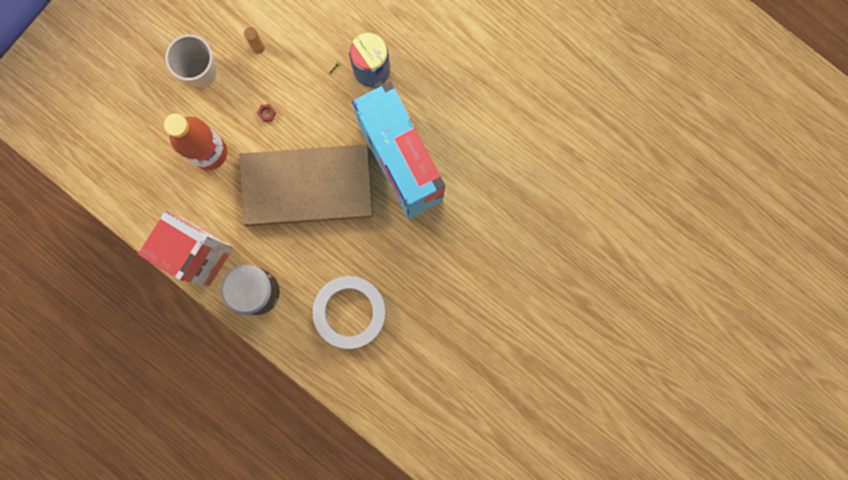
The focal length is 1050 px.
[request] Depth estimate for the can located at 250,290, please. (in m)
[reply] 1.56 m
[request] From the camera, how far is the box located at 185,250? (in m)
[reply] 1.46 m
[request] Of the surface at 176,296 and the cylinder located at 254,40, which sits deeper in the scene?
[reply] The surface at 176,296
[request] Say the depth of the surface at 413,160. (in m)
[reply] 1.49 m
